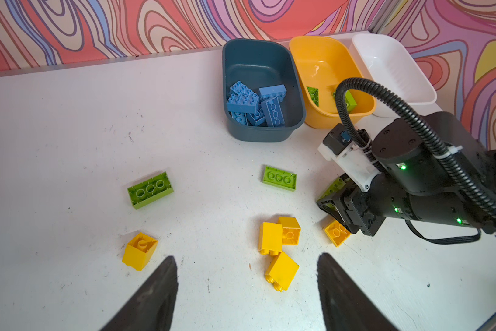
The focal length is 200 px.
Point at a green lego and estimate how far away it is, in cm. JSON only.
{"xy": [280, 179], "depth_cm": 39.5}
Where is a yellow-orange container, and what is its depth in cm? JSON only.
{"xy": [323, 59], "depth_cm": 58.0}
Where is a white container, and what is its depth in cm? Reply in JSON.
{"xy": [394, 69], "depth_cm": 60.4}
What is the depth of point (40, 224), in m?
0.312
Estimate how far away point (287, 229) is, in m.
0.340
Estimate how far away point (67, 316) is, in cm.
26.9
